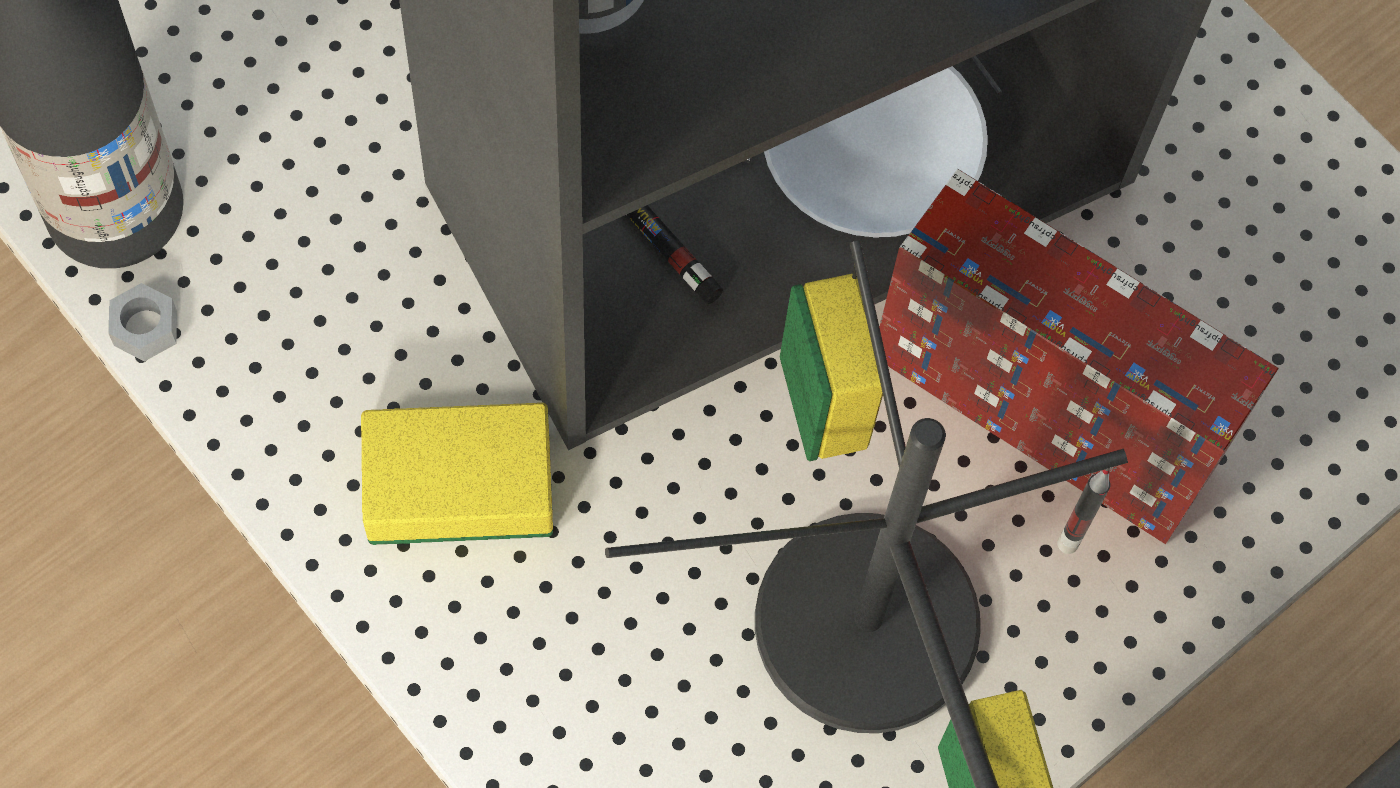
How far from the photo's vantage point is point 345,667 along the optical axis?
2.20m

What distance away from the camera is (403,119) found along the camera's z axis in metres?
1.70

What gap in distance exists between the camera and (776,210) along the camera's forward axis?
1666 mm

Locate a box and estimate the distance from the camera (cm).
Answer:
(1065,353), 147.4 cm

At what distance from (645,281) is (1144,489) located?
1.103 feet

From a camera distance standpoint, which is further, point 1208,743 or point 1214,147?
point 1208,743

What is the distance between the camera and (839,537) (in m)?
1.58

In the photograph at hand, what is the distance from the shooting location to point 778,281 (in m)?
1.65

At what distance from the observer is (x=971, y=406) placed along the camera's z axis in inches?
63.51

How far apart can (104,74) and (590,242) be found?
0.34 metres

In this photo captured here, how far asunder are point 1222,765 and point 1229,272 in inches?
25.73

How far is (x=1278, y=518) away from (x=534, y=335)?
473 mm

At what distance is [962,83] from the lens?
1670 mm

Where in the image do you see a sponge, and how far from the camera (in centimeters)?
(830, 367), 135.5 centimeters

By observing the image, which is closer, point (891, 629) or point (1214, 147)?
point (891, 629)

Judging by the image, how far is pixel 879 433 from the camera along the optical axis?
1.62 metres

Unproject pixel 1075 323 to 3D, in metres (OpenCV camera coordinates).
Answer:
(0.212, -0.040, 1.480)

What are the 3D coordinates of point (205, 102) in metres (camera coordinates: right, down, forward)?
(-0.320, -0.189, 1.694)
